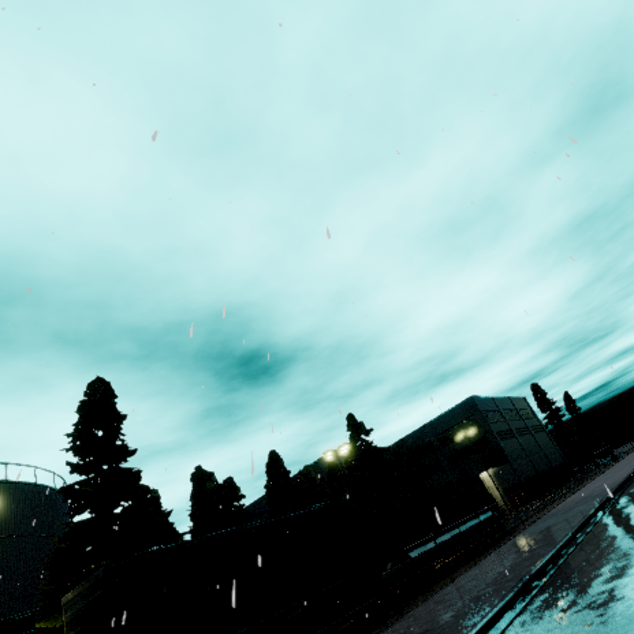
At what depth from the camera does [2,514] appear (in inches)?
949

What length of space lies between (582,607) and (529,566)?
238 inches

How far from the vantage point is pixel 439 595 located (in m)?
17.0

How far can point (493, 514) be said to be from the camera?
90.2 ft

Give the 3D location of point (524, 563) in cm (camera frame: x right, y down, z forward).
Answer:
(758, 905, 1525)

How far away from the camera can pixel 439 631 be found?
37.0 ft

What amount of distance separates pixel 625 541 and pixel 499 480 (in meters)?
42.2

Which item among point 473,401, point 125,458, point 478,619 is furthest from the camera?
point 473,401

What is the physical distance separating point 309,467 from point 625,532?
144ft

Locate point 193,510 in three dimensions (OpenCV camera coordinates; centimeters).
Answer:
(-1258, 2017, 4493)

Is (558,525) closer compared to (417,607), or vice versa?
(417,607)

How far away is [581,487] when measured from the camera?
39.4 metres

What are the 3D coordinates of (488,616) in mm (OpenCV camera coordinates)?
(4278, 7475, 10361)

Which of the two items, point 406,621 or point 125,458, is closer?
point 406,621

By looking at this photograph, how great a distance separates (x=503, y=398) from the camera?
7045 centimetres

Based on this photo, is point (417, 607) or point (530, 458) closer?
point (417, 607)

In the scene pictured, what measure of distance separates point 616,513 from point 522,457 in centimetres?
4648

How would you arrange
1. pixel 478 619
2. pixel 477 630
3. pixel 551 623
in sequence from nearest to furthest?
pixel 551 623, pixel 477 630, pixel 478 619

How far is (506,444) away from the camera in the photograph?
59146mm

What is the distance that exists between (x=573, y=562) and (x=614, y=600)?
5.67 m

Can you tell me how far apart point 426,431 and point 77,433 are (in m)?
51.0

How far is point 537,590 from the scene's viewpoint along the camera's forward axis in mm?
11726

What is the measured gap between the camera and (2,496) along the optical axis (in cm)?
2462
